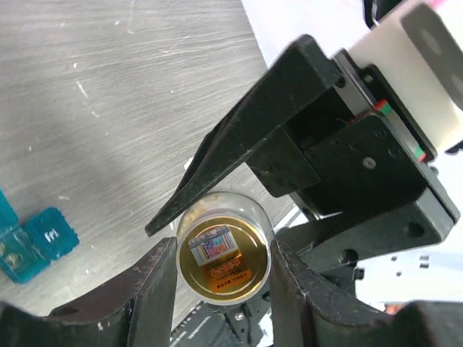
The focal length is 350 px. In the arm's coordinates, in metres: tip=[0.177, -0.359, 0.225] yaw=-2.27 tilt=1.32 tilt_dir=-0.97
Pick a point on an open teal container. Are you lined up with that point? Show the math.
Open teal container: at (19, 238)
Going straight down, the gripper lands at: (220, 247)
Offset right in the picture ~ -0.024 m
Offset up in the picture ~ 0.027 m
Picture right, in the arm's axes = (cos(yaw), sin(yaw)) = (cos(-2.27), sin(-2.27)) = (-0.644, -0.765)
Picture up, in the arm's axes = (-sin(yaw), cos(yaw)) = (0.765, -0.644)
Move = offset right * picture right + offset up * picture up = -0.024 * (-0.644, -0.765) + 0.027 * (0.765, -0.644) = (0.036, 0.001) m
New position = tip + move = (0.177, -0.359) + (0.036, 0.001) = (0.213, -0.358) m
Distance to move = sqrt(0.036**2 + 0.001**2) = 0.036 m
Lined up (within 0.02 m)? 0.036 >= 0.02, so no
